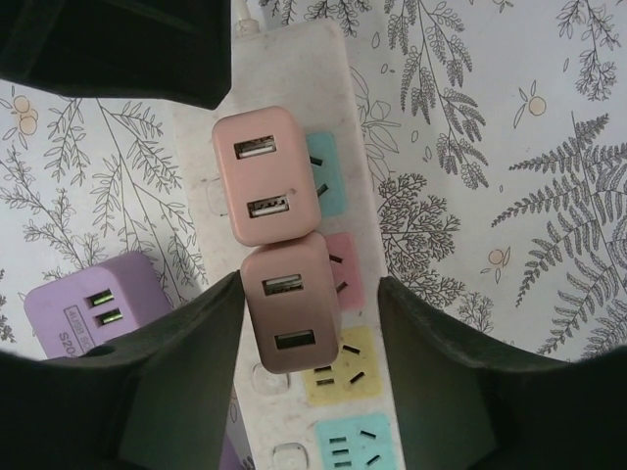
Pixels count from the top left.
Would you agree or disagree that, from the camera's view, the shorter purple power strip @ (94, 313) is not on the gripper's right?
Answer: Agree
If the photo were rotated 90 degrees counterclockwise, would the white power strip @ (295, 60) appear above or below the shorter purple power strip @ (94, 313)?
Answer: Above
